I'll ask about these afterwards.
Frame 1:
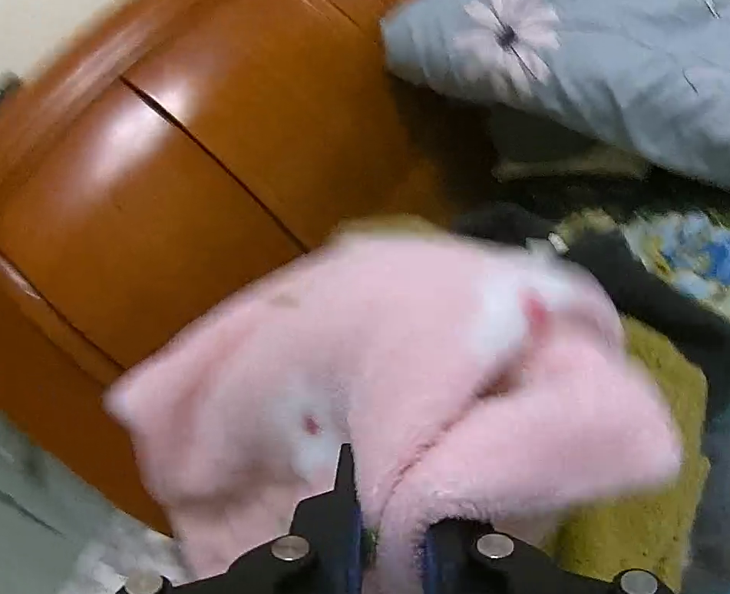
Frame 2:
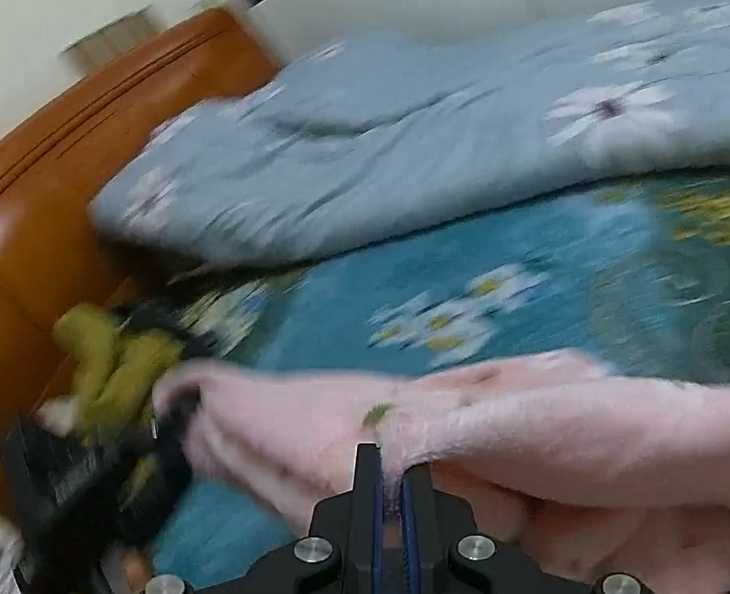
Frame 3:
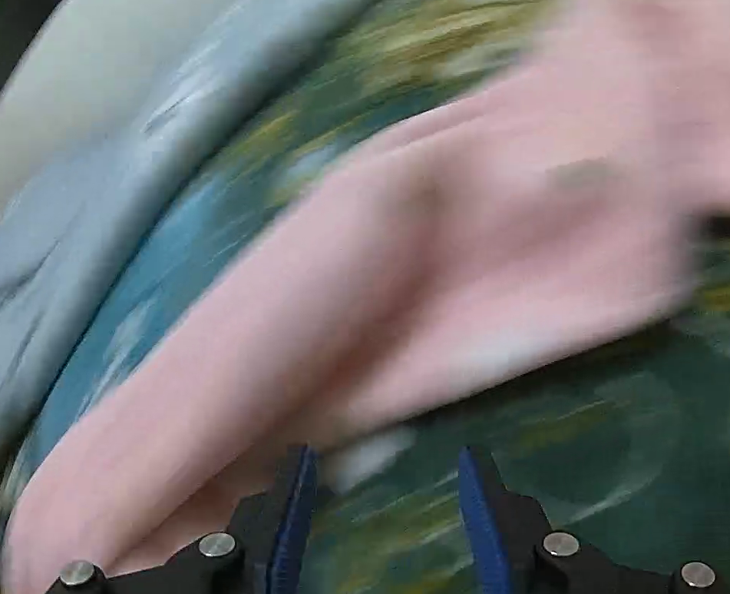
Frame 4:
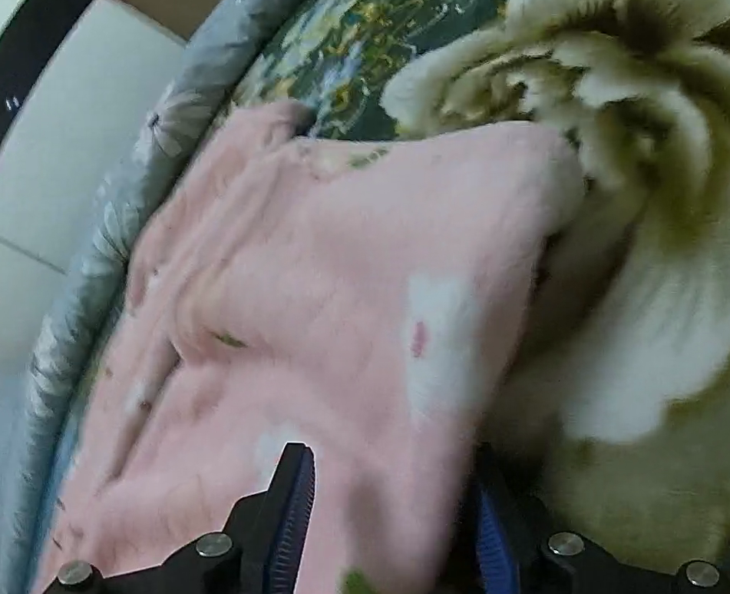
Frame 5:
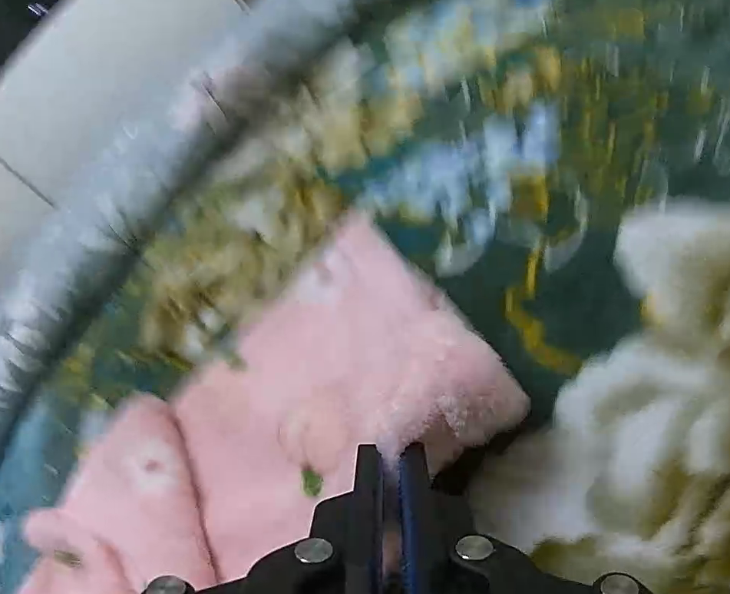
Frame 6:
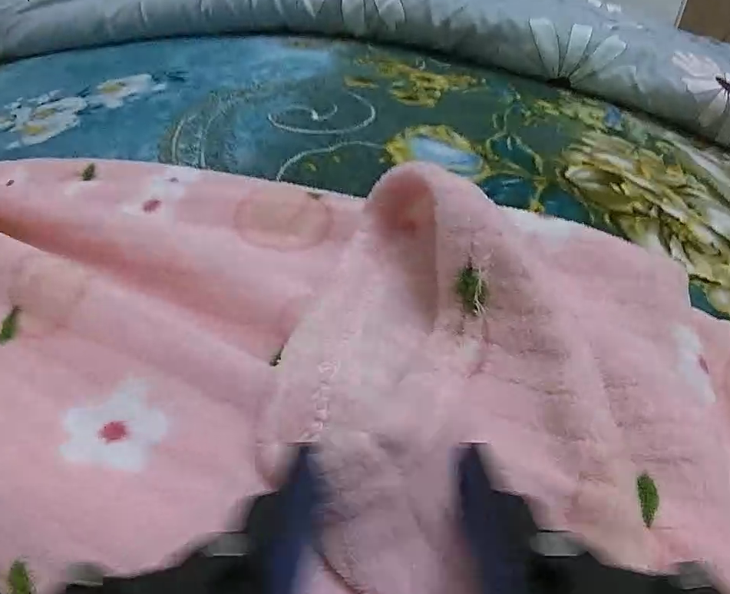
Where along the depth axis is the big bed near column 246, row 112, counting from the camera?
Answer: 343 millimeters.
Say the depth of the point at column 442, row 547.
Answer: 102 millimeters.
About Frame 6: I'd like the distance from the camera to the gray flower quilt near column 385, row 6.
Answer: 445 millimeters.
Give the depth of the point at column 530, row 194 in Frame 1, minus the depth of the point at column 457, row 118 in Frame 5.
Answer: 364 millimeters.
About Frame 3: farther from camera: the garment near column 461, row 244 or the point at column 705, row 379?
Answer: The garment near column 461, row 244.
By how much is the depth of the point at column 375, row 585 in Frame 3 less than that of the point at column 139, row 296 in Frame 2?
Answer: 893 millimeters.
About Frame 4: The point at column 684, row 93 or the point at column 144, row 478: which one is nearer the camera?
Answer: The point at column 684, row 93.
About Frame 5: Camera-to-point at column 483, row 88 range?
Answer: 292 millimeters.
